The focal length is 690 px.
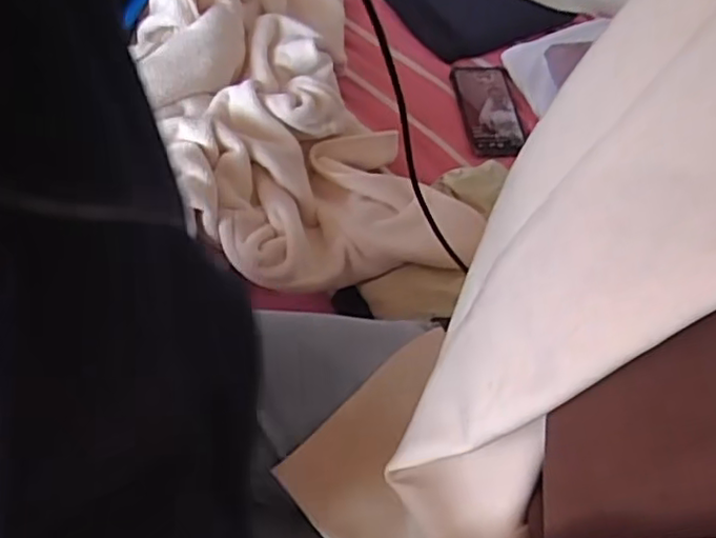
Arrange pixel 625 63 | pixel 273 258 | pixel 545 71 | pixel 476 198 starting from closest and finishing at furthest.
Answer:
1. pixel 625 63
2. pixel 273 258
3. pixel 476 198
4. pixel 545 71

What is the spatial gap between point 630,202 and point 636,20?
6.5cm

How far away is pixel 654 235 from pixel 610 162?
37mm

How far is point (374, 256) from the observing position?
704mm

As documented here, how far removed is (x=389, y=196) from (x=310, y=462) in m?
0.365

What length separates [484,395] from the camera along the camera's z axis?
0.320m

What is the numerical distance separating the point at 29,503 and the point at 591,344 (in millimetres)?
261

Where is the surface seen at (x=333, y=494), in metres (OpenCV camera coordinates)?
(-0.016, 0.150, 0.459)

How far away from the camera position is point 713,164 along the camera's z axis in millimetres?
224

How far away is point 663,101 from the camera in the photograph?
0.243m

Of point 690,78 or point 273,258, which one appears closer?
point 690,78

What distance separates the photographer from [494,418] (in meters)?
0.316

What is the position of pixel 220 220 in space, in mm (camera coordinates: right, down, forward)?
(-136, -48, 677)

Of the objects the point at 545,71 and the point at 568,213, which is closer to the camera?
the point at 568,213

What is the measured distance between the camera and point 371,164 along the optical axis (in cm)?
82.4

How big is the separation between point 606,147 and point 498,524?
200mm

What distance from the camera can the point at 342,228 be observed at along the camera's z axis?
0.711 m

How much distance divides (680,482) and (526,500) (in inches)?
4.99

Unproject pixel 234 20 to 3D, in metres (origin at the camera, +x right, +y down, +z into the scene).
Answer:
(-0.150, -0.303, 0.842)

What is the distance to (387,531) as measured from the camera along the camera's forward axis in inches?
17.71

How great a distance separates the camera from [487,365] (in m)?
0.318

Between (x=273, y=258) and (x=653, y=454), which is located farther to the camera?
(x=273, y=258)

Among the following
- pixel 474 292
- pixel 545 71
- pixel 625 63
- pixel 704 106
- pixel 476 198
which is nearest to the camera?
pixel 704 106
